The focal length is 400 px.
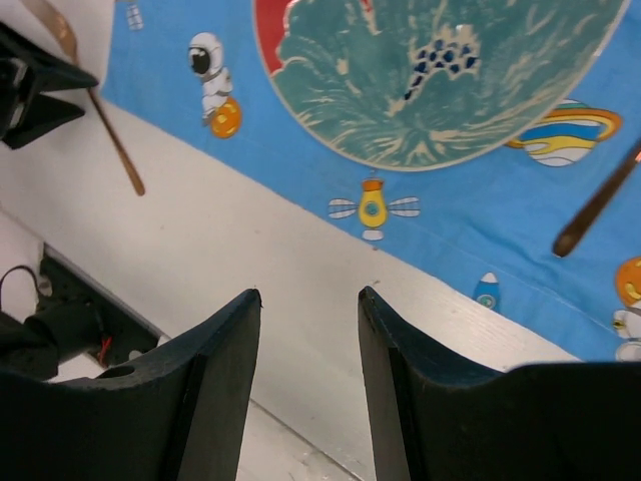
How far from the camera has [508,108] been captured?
22.2 centimetres

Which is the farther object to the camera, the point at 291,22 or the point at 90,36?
the point at 90,36

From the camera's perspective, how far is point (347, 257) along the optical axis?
12.22 inches

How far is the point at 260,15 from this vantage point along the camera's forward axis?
0.268m

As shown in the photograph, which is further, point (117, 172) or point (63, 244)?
point (63, 244)

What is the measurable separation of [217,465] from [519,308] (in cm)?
23.6

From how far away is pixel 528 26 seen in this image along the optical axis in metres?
0.214

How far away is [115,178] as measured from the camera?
1.324ft

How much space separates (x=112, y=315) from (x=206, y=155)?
0.774 ft

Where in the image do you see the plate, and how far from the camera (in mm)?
(431, 70), 242 mm

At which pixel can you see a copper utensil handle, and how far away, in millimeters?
(598, 200), 226 millimeters

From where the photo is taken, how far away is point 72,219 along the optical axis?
1.481ft

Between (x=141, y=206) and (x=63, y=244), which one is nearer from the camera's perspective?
(x=141, y=206)

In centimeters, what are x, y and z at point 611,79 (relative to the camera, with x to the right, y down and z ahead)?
(15.5, -8.8, 21.0)

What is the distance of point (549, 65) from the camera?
8.25 inches

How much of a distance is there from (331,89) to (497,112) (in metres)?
0.108

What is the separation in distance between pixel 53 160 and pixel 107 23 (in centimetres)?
17.3

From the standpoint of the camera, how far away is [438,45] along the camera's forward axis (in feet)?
0.780

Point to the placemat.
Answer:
[451,220]

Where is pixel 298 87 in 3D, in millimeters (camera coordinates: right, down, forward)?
(-16, -107, 271)
